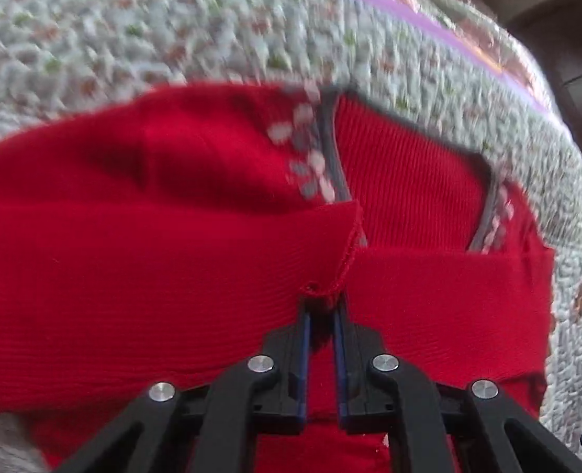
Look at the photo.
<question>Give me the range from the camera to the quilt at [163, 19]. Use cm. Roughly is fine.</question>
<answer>~16 centimeters</answer>
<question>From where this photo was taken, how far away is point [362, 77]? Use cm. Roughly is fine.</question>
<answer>~20 centimeters</answer>
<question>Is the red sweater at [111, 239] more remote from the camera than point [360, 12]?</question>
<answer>No</answer>
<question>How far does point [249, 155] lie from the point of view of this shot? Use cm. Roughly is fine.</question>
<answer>~17 centimeters</answer>
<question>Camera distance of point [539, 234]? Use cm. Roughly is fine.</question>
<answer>~30 centimeters</answer>
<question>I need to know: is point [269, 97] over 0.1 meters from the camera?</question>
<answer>Yes</answer>
